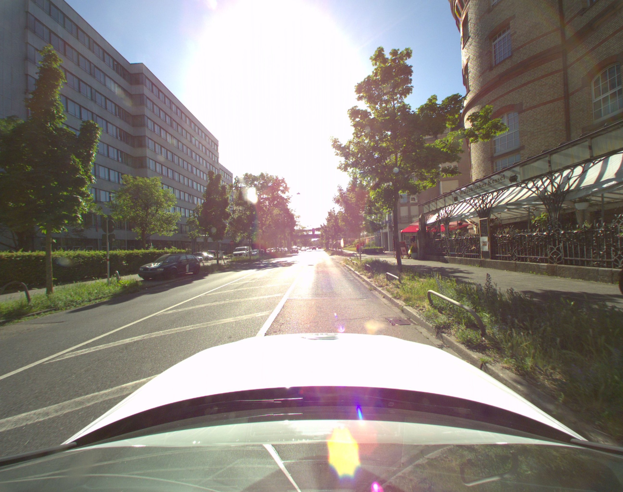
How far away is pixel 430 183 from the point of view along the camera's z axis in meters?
9.04

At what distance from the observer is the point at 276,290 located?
8.19 m

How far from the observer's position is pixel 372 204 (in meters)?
15.9

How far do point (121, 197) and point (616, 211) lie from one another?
3731 centimetres

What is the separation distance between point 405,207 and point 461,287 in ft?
97.8

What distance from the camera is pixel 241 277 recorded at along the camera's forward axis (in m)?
12.9

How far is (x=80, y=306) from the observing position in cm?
770

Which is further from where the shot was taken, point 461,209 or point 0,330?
point 461,209

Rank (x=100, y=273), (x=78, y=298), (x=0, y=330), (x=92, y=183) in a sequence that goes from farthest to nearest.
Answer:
1. (x=100, y=273)
2. (x=92, y=183)
3. (x=78, y=298)
4. (x=0, y=330)

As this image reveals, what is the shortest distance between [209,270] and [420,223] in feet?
51.2

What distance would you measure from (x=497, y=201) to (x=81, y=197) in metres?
16.2

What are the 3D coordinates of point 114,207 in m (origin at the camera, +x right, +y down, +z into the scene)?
(-21.66, -3.89, 25.09)

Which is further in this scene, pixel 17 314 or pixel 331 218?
pixel 331 218

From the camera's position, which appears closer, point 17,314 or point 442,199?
point 17,314

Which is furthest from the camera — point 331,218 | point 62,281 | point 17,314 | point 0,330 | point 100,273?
point 331,218

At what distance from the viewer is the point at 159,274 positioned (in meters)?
12.7

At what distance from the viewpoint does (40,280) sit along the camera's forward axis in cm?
1104

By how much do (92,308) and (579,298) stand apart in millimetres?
11814

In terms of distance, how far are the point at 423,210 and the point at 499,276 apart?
28.5ft

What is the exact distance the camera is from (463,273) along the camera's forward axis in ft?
27.1

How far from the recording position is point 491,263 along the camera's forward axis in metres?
9.38

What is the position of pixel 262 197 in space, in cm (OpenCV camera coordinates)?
(-866, -748, 3772)

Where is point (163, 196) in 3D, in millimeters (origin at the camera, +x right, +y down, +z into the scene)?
(-19244, -5983, 29439)
